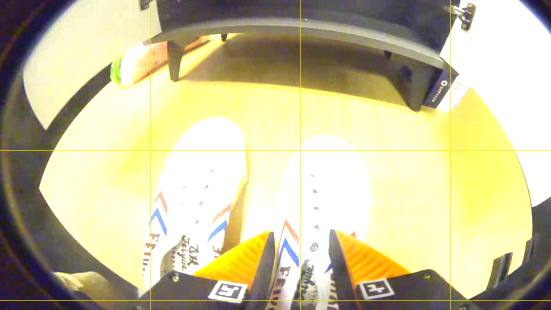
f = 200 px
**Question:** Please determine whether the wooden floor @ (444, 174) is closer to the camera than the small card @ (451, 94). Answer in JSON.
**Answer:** {"estimate": true}

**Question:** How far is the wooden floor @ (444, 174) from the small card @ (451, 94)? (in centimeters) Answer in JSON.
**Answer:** {"estimate_cm": 20.1}

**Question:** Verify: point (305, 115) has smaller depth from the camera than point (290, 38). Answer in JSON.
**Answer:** {"estimate": true}

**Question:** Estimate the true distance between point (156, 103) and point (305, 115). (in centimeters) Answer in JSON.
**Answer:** {"estimate_cm": 26.4}

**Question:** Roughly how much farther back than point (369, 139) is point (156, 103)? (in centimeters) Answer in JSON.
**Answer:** {"estimate_cm": 5.1}

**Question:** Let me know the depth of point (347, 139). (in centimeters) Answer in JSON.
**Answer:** {"estimate_cm": 24.2}

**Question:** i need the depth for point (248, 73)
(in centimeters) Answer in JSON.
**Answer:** {"estimate_cm": 34.1}

